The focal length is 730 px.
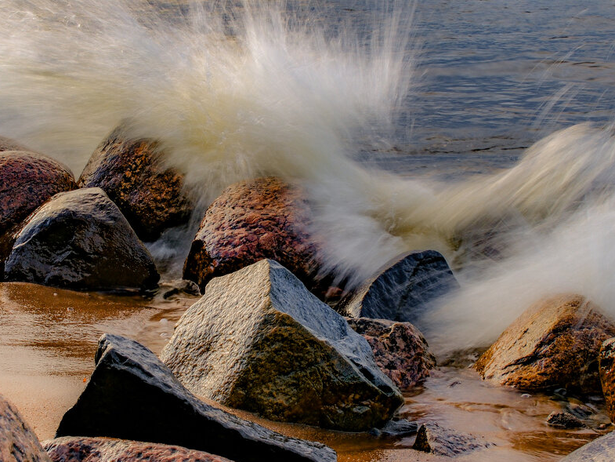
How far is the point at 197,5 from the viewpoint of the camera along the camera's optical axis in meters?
7.89

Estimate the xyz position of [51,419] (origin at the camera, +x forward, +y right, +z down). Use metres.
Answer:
(2.33, -0.82, 0.60)

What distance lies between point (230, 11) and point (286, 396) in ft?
18.1

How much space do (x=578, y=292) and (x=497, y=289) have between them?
0.61m

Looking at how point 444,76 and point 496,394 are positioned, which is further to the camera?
point 444,76

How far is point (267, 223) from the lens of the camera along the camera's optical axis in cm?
448

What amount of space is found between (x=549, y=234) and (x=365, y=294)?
179 cm

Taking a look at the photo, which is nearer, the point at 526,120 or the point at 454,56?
the point at 526,120

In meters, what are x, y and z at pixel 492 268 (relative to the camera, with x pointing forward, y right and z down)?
(4.75, 1.18, 0.24)

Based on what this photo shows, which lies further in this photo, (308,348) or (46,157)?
(46,157)

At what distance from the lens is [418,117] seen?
10.3m

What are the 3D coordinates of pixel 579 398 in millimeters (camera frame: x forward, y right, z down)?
(3413, 1231, 759)

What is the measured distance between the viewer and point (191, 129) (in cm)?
574

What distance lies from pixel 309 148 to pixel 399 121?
14.8 ft

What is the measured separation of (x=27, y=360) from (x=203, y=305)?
2.46 ft

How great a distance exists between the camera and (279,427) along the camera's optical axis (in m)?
2.71

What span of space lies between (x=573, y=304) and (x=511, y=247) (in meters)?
1.35

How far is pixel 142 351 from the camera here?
2.36 meters

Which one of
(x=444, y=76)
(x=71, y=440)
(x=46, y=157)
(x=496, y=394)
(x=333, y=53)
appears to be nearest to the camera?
(x=71, y=440)

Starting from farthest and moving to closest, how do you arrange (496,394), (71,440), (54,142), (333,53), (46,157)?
(333,53) > (54,142) > (46,157) > (496,394) > (71,440)

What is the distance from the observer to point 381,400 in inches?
112

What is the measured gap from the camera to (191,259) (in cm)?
459

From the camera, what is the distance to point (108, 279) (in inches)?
170
